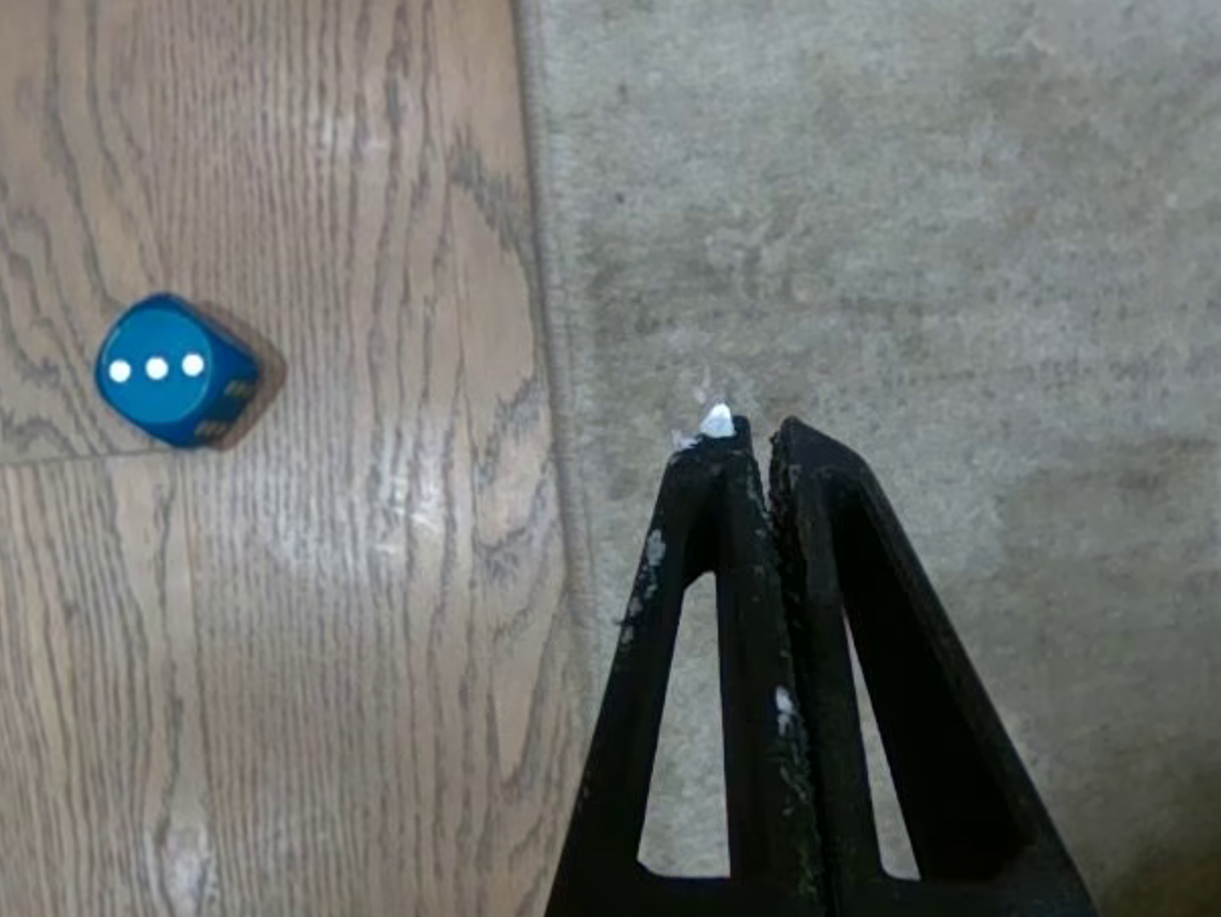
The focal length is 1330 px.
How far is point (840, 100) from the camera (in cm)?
56.1
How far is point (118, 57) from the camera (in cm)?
56.9
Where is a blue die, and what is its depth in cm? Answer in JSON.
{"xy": [175, 372], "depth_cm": 51.8}
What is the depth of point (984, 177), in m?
0.560
